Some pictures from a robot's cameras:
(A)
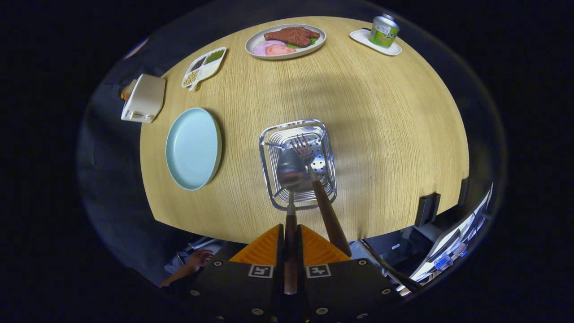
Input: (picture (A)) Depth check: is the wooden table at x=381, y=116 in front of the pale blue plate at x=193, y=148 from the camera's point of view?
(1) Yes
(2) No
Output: 1
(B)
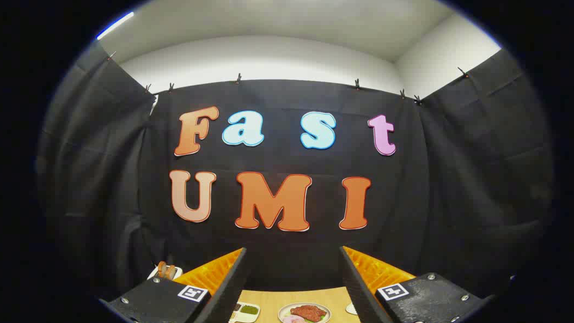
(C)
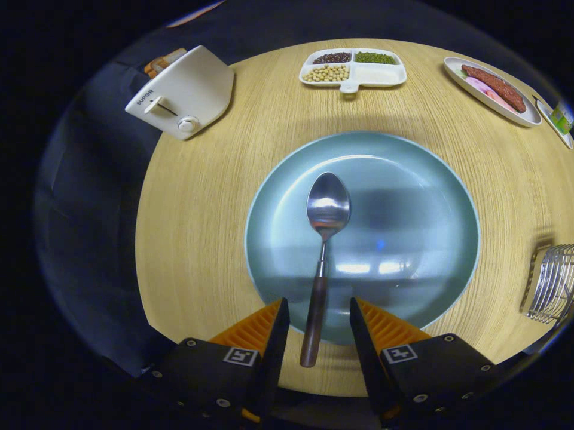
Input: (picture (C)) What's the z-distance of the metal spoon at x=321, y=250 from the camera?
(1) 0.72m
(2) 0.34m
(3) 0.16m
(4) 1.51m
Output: 3
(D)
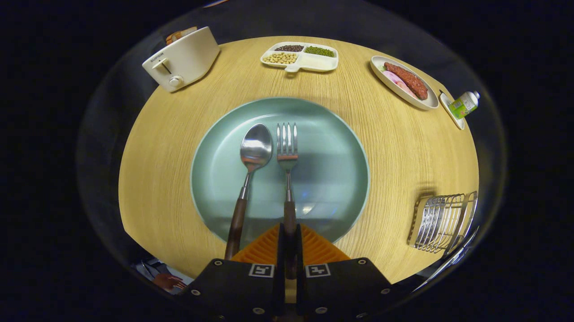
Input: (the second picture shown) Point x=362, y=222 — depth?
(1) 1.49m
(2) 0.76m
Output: 2
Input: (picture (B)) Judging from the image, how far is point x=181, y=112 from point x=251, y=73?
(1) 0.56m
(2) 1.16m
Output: 1
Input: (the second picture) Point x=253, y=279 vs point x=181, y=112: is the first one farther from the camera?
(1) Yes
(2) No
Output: 2
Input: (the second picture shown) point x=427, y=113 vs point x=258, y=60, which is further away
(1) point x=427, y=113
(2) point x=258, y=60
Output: 2
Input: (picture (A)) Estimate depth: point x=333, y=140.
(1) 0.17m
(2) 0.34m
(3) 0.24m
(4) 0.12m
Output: 3
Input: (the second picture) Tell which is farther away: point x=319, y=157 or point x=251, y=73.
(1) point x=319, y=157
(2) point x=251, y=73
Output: 2
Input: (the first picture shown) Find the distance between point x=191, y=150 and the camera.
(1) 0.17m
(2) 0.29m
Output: 2
